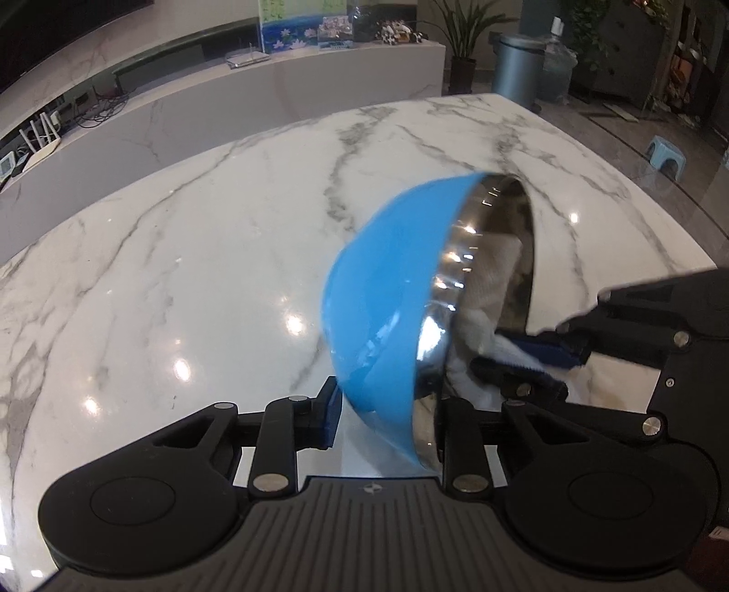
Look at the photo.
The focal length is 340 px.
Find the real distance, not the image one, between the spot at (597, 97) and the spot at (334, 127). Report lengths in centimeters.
265.0 centimeters.
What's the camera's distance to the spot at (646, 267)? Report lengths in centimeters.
25.6 centimeters.
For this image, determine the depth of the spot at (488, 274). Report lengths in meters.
0.163 meters.
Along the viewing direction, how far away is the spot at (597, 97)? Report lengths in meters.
1.815 meters.
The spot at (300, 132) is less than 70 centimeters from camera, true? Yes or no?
Yes.
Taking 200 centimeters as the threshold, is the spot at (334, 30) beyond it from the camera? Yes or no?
No.
